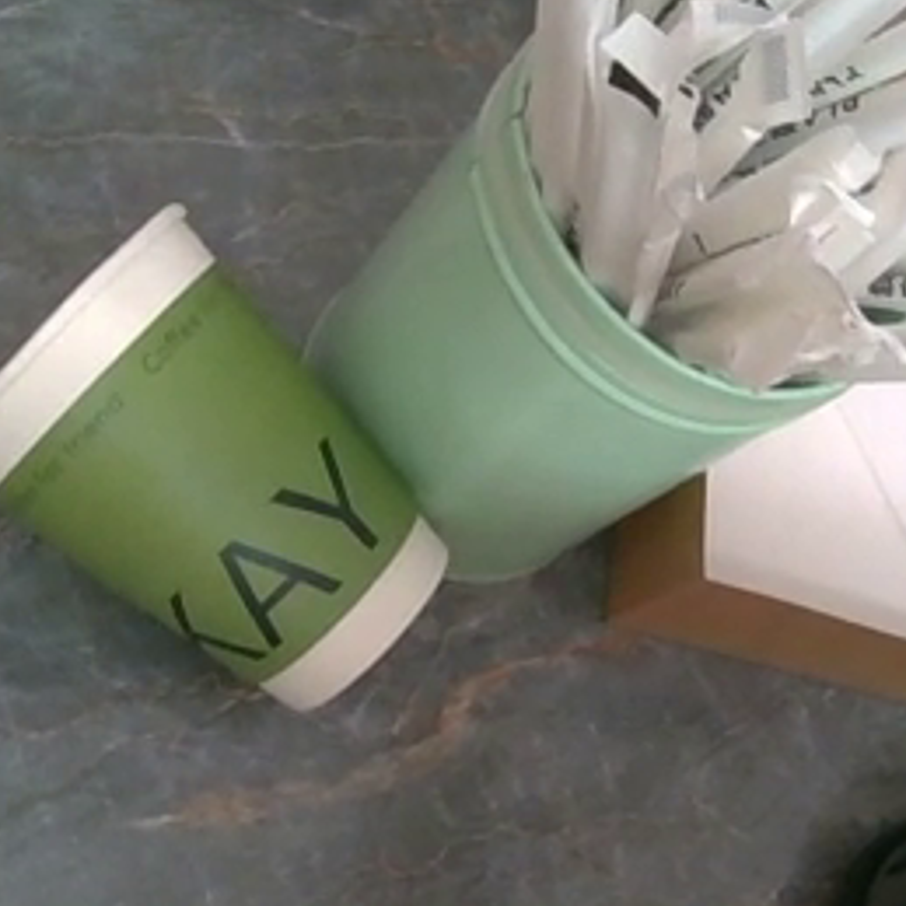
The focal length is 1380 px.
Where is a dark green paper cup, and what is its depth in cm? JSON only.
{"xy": [190, 466], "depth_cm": 31.8}
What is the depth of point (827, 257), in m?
0.222
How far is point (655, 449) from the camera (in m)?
0.320
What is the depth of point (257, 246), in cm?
41.9
